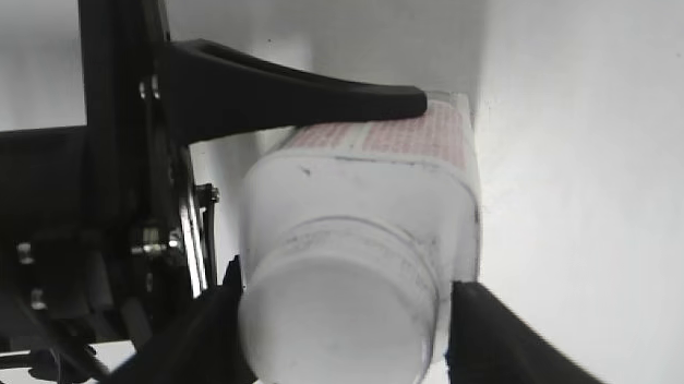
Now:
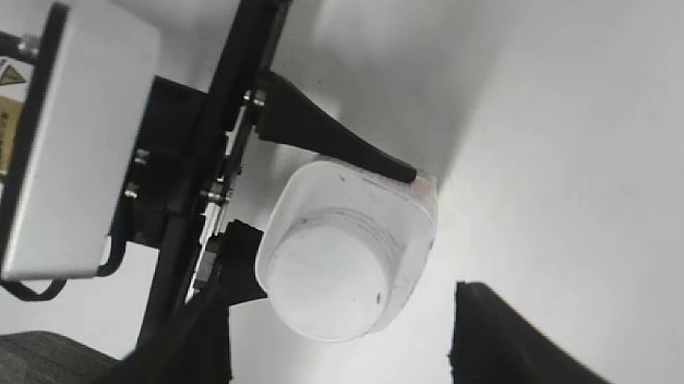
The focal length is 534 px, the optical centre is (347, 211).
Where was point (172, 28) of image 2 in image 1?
[69, 36]
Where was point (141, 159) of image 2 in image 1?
[28, 258]
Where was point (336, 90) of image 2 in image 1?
[288, 26]
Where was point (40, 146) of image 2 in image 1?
out of view
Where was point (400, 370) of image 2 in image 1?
hidden
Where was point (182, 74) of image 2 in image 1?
hidden
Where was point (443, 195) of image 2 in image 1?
[479, 105]
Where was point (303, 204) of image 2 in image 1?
[267, 229]
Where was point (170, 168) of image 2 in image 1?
[70, 249]
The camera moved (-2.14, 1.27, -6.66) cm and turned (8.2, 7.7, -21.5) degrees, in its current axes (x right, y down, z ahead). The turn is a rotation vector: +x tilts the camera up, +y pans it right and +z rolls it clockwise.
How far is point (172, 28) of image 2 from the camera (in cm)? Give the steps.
Match in image 1: (69, 36)
Lens distortion: small
Without the rotation = (69, 36) rotated by (-8.2, -7.7, 21.5) degrees = (64, 3)
Shift in x = 64 - 172 = -108 px
Pixels from centre = 64 - 347 = -283 px
Depth = (focal length * move right - pixels from centre * move ahead) / shift = (534 * (-2.14) - (-283) * (-6.66)) / (-108) = (-1142.76 - 1884.78) / (-108) = -3027.54 / (-108) = 28.0 cm
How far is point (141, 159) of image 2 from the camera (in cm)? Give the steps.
Match in image 1: (28, 258)
Lens distortion: small
Without the rotation = (28, 258) rotated by (-8.2, -7.7, 21.5) degrees = (-89, 194)
Shift in x = -89 - 141 = -230 px
Pixels from centre = -89 - 347 = -436 px
Depth = (focal length * move right - pixels from centre * move ahead) / shift = (534 * (-2.14) - (-436) * (-6.66)) / (-230) = (-1142.76 - 2903.76) / (-230) = -4046.52 / (-230) = 17.6 cm
